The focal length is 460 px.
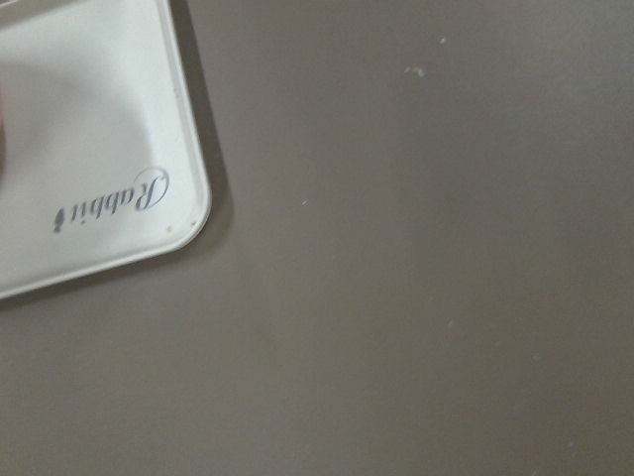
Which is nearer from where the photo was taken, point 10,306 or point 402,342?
point 402,342

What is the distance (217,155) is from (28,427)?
213 millimetres

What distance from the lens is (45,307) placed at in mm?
305

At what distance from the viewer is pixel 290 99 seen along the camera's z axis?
29.9 centimetres

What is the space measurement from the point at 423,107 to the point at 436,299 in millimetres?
117

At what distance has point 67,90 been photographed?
0.325 meters

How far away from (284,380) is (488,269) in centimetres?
13.4

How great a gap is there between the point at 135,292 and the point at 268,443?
12.6 centimetres

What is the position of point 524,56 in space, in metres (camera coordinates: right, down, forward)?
(0.125, -0.112, 0.278)

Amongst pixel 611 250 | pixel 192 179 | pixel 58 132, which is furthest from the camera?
pixel 58 132

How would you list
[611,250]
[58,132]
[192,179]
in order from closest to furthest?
[611,250], [192,179], [58,132]

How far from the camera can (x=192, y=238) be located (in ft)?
0.960

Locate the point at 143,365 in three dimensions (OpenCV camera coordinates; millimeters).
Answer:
(-109, 78, 287)

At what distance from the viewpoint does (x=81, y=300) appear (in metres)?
0.301

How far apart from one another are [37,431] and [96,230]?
13.3cm

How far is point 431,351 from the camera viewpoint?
0.853 feet

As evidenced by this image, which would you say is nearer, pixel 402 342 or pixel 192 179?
pixel 402 342

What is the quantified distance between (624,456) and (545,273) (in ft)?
0.330

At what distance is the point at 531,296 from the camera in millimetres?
256

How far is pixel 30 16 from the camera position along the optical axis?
13.39 inches

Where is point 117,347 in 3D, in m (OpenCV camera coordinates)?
(-0.127, 0.068, 0.292)

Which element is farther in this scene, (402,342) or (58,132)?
(58,132)

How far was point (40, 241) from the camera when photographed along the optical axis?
12.18 inches
